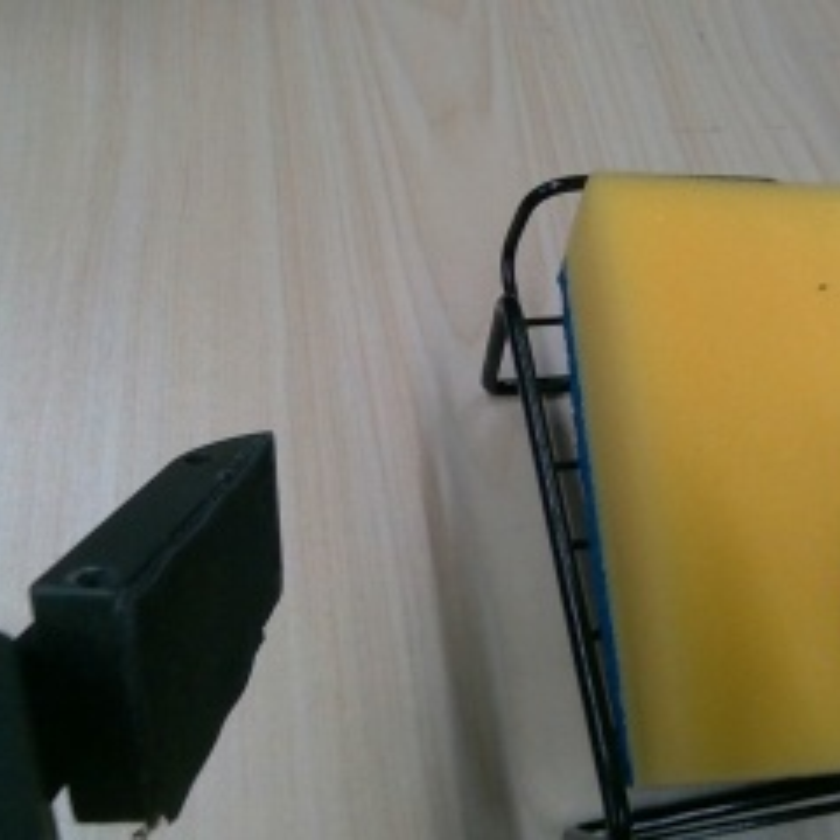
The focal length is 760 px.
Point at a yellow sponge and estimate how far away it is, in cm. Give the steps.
Location: (768, 355)
Edges: (767, 187), (825, 772)
Span in the image = sqrt((825 - 767)^2 + (772 - 187)^2) = 588 px
Actual span ≈ 11.1 cm
Distance from the camera = focal length * actual span / span in the image = 760 * 11.1 / 588 = 14.3 cm
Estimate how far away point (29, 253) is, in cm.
20.1
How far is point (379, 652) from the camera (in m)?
0.168
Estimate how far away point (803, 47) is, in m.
0.290
